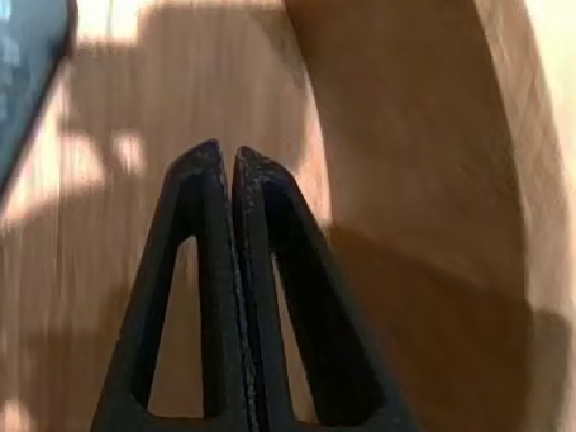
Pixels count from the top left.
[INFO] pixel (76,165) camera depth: 23.2 cm.
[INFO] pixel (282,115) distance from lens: 24.3 cm.
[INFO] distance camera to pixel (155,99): 23.6 cm.
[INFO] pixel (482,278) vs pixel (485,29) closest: Pixel (485,29).
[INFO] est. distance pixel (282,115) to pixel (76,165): 6.2 cm.
